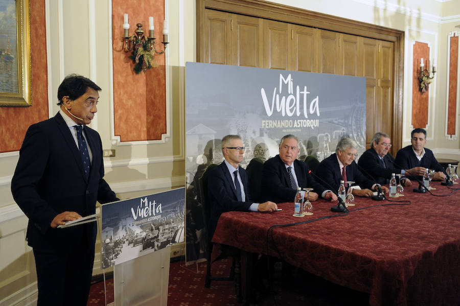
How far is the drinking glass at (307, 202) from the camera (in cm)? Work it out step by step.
Edges: (308, 188), (307, 215)
Real size ≈ 20.5 cm
Size in the image = √((308 − 307)² + (215 − 188)²) = 27 px
Focal length ≈ 420 px
Distance from the camera = focal length × real size / size in the image = 420 × 20.5 / 27 = 318.9 cm
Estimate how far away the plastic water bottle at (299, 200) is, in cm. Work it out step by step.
Edges: (298, 187), (298, 217)
Real size ≈ 21.5 cm
Size in the image = 217 − 187 = 30 px
Distance from the camera = focal length × real size / size in the image = 420 × 21.5 / 30 = 301.0 cm
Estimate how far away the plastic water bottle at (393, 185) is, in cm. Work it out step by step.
Edges: (392, 173), (392, 197)
Real size ≈ 22.0 cm
Size in the image = 197 − 173 = 24 px
Distance from the camera = focal length × real size / size in the image = 420 × 22.0 / 24 = 385.0 cm
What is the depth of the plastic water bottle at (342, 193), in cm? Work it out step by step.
Edges: (343, 180), (343, 202)
Real size ≈ 17.8 cm
Size in the image = 202 − 180 = 22 px
Distance from the camera = focal length × real size / size in the image = 420 × 17.8 / 22 = 339.8 cm
